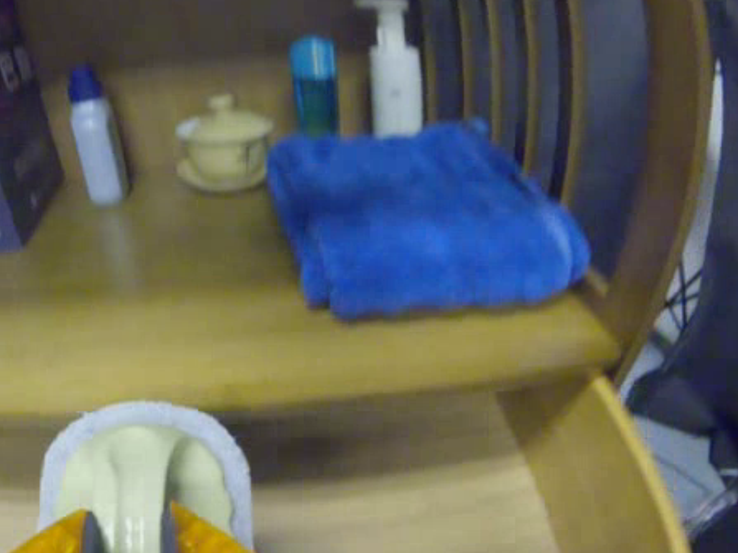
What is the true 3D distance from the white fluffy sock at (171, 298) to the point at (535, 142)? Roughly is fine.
no white fluffy sock in this image
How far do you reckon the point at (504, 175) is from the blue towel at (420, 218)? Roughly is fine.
about 9 centimetres
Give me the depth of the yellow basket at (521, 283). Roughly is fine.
no yellow basket visible
